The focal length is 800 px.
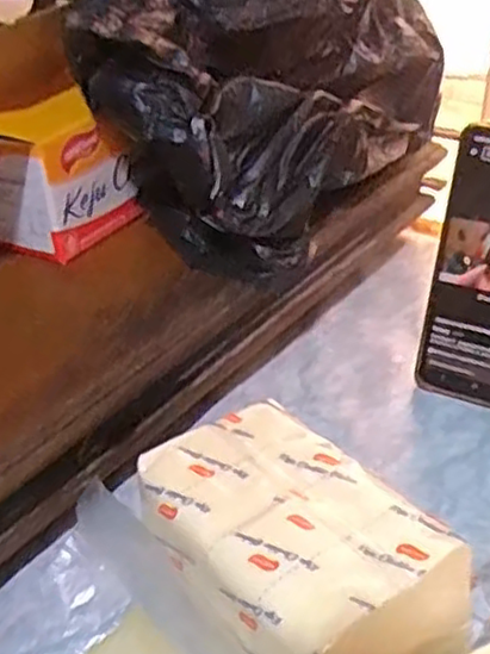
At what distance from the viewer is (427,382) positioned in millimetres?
530

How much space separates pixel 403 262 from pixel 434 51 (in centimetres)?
15.7

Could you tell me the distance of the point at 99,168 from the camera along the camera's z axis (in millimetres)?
539

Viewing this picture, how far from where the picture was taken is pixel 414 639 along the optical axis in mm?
324

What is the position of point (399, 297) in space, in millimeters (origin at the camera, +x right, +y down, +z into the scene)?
(118, -22, 625)

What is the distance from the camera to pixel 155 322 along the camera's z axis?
1.523ft

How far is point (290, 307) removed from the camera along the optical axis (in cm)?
56.0

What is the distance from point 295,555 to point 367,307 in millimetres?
319

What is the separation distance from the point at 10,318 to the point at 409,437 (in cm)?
26.6

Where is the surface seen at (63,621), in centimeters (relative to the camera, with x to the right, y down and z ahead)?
(-9.0, 14.6, 38.1)

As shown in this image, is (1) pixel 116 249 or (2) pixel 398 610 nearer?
(2) pixel 398 610

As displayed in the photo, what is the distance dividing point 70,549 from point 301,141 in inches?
11.10

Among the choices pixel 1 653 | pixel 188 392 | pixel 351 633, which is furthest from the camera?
pixel 188 392

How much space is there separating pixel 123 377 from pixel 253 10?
10.72 inches

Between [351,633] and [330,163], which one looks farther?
[330,163]

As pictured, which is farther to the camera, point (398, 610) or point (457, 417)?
point (457, 417)

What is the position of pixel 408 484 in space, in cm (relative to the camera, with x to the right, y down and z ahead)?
(9.4, 9.1, 46.5)

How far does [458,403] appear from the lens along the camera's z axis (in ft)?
1.72

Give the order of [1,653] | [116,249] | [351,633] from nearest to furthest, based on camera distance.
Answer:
[351,633], [1,653], [116,249]

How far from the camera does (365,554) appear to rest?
325mm

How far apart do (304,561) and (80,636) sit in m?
0.13

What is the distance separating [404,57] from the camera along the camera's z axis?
594 mm

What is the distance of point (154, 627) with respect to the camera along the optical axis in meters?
0.36
